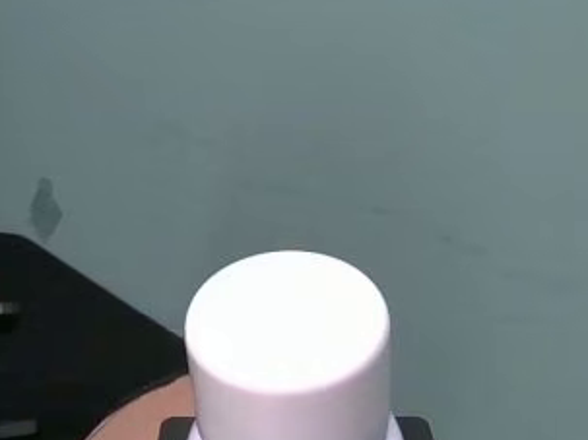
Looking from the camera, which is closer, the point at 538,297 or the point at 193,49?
the point at 538,297

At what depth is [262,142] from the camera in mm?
571

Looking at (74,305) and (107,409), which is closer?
(107,409)

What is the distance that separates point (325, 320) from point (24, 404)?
50.8 centimetres

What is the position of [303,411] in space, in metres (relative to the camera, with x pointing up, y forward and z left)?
(-0.029, 0.117, -0.001)

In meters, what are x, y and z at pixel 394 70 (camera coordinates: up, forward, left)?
(0.093, 0.476, -0.062)

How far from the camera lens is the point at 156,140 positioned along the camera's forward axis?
0.663m

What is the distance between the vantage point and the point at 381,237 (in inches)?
20.12

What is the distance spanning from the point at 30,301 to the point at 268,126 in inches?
12.60

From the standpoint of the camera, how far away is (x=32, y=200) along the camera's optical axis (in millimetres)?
850

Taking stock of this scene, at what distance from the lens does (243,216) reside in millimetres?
603

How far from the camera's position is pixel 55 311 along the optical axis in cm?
71.2

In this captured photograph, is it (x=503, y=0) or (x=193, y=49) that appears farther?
(x=193, y=49)

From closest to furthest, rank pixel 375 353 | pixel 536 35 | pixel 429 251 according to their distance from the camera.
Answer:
pixel 375 353, pixel 536 35, pixel 429 251

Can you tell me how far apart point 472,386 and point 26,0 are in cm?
58.0

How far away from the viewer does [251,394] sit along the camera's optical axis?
4.60 inches

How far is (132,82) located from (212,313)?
22.46 inches

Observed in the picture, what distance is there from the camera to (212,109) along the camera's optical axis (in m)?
0.603

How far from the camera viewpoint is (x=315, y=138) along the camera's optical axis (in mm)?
533

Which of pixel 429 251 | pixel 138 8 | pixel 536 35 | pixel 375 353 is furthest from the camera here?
pixel 138 8

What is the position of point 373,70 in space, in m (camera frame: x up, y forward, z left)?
(0.095, 0.487, -0.050)

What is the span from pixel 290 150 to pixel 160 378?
0.225 m

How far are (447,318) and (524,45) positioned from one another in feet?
0.575
